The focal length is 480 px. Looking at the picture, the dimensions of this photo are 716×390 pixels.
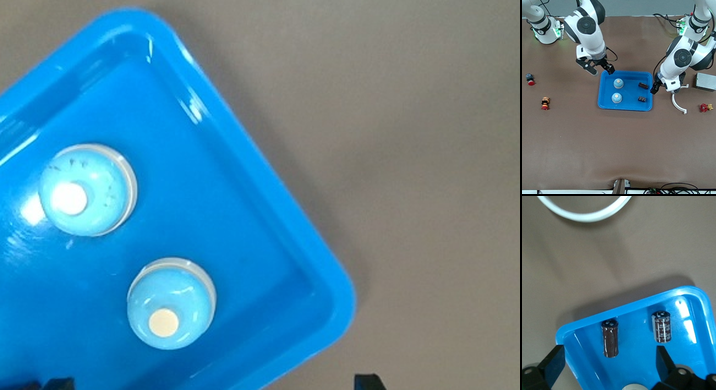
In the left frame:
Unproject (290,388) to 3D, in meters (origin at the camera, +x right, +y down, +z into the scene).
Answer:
(0.024, 0.151, 0.365)

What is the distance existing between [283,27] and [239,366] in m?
0.243

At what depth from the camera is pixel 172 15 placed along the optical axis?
32.2 centimetres

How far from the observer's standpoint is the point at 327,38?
32.6cm

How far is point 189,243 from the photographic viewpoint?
0.344 m

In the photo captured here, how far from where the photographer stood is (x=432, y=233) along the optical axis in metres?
0.347

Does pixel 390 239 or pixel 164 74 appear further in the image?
pixel 390 239

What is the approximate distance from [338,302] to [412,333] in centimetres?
8.1

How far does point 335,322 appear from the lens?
1.057 feet

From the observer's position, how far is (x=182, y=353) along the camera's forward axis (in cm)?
35.8

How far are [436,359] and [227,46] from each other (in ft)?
0.921

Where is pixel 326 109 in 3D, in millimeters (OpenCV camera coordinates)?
(46, -59, 333)

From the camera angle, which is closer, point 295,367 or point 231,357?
point 295,367

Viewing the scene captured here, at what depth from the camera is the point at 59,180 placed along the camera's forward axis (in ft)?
0.974

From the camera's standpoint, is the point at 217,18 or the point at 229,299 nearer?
the point at 217,18

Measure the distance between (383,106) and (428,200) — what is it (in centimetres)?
7.5

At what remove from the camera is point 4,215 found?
33.9 cm

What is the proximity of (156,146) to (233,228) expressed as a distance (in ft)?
0.262

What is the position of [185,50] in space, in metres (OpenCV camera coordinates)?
(-0.047, -0.090, 0.296)

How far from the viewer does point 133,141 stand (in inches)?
13.07
